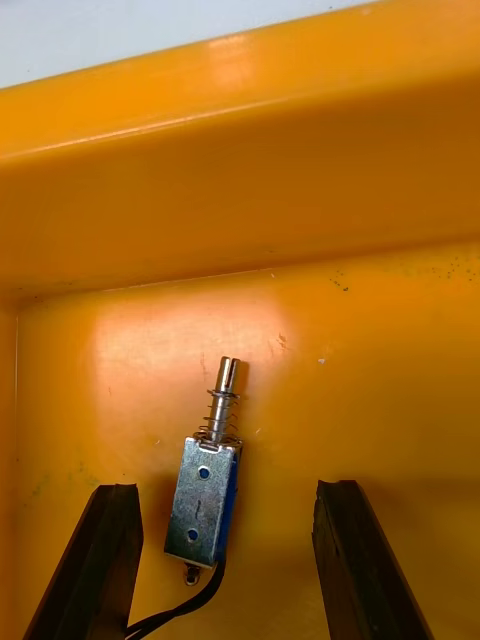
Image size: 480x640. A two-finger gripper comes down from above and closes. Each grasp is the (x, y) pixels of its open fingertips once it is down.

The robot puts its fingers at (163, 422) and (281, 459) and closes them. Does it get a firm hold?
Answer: Yes

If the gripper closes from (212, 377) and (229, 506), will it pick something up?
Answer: No

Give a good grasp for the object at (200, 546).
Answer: [[154, 437], [283, 469]]

